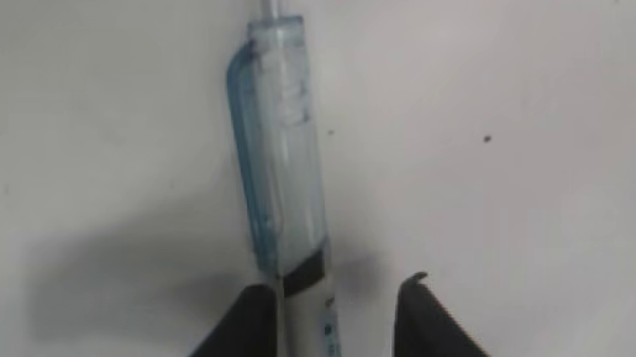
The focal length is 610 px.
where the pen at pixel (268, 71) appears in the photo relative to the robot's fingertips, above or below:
above
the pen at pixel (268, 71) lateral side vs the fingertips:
left
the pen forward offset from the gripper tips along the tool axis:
0.007 m
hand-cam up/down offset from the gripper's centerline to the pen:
0.050 m up
